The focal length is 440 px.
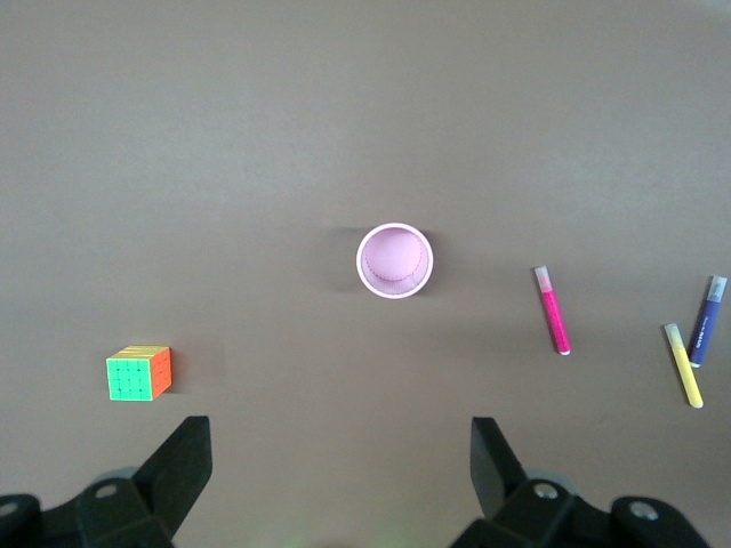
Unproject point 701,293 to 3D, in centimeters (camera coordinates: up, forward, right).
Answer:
(-2.1, 61.3, 46.6)

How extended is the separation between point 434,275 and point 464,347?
11.4cm

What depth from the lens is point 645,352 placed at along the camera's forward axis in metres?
0.628

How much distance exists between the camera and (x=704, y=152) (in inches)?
22.98

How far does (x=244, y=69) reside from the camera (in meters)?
0.586

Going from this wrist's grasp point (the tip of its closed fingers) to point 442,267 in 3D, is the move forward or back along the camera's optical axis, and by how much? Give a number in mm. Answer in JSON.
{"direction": "forward", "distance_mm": 455}

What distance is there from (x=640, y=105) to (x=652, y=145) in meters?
0.055

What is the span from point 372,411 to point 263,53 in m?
0.522

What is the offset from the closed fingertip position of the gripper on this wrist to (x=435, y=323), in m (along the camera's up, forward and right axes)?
(-0.002, 0.467, 0.106)

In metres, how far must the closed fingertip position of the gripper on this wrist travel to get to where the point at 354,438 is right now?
0.529

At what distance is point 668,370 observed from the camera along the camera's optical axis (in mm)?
631

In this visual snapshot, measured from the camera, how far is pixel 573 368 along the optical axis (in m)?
0.635

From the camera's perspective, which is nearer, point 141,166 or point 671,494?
point 141,166

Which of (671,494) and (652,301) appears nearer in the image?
(652,301)

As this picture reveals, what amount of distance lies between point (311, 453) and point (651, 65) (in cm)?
71.4

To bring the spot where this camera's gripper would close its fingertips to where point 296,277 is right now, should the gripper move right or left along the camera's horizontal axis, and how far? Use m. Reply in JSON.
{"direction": "left", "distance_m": 0.092}

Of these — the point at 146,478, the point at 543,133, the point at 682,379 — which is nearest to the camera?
the point at 146,478

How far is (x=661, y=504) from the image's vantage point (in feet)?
0.322

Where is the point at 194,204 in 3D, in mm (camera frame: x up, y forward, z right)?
(103, 617, -243)

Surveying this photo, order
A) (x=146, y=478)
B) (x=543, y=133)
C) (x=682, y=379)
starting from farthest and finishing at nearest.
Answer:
1. (x=682, y=379)
2. (x=543, y=133)
3. (x=146, y=478)

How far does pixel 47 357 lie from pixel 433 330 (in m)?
0.577

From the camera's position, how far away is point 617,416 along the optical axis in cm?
64.4

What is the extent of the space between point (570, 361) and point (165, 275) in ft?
1.955

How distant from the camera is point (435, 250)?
61.5 cm

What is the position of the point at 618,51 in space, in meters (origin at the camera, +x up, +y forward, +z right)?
(0.294, 0.568, 0.323)

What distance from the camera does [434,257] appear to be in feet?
2.024
